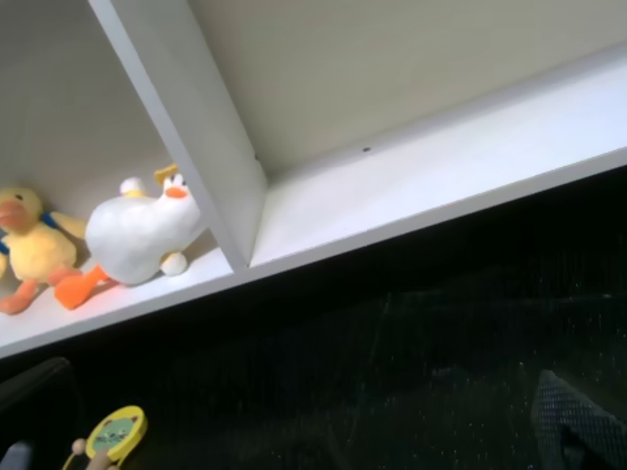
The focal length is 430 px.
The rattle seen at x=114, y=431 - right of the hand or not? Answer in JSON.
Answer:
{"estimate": false}
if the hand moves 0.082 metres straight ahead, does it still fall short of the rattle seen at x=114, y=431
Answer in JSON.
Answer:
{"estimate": true}
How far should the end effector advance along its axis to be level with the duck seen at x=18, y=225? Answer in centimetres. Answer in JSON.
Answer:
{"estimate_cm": 31.8}
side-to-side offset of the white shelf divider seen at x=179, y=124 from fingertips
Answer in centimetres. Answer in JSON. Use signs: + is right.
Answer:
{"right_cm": -7.3}
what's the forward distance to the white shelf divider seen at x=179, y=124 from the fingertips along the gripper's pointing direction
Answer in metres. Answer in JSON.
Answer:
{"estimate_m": 0.218}
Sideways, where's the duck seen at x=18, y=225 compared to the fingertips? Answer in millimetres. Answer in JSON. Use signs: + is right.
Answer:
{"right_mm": -279}
